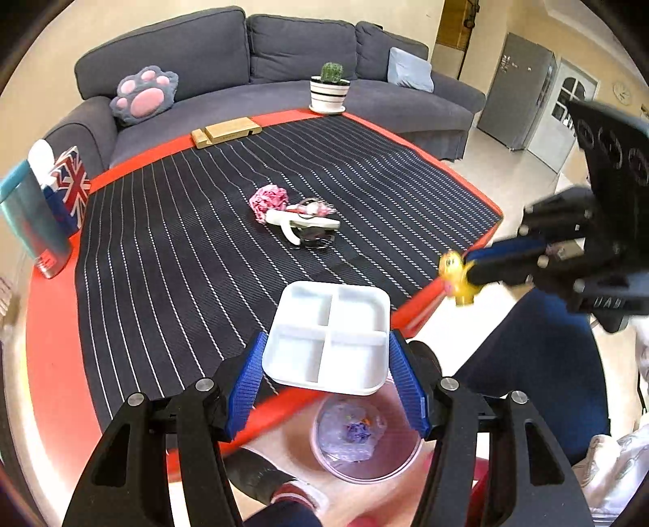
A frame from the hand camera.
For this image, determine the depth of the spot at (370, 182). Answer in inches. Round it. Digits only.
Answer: 13
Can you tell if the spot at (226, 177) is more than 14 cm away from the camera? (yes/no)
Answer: Yes
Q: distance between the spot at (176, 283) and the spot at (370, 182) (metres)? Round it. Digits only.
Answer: 0.28
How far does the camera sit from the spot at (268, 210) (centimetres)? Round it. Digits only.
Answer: 25
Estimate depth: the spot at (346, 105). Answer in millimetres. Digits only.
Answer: 764
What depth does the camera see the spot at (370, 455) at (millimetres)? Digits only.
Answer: 469
